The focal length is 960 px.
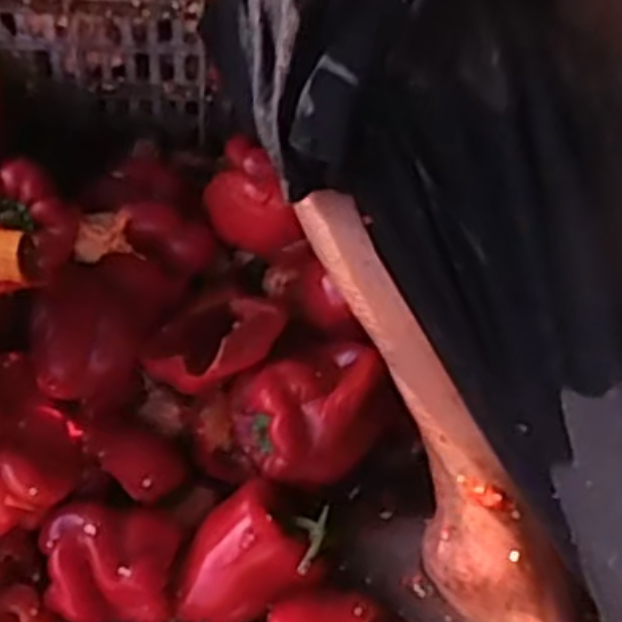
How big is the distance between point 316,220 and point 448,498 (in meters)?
0.178

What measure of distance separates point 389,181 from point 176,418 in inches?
10.35

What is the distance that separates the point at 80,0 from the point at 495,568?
415mm

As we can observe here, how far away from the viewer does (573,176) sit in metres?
0.436

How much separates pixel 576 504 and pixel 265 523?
0.226 m

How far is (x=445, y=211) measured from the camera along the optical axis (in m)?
0.441

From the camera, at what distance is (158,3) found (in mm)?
607

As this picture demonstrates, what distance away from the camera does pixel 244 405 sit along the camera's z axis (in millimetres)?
649

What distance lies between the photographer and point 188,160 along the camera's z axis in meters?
0.715

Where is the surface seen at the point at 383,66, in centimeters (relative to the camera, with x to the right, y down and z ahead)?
(3.2, -10.9, 44.4)

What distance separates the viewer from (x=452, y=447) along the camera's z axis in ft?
1.711

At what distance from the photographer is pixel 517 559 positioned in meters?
0.521

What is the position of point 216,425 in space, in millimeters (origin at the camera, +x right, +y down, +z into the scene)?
(-64, 78, 642)

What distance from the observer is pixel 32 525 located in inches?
22.98

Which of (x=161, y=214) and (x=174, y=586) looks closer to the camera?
(x=174, y=586)

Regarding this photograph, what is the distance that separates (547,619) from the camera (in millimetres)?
529

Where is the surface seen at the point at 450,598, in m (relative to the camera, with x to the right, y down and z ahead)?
(0.082, 0.169, 0.556)

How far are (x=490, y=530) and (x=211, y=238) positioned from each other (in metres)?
0.282

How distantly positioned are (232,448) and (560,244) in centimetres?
30.0
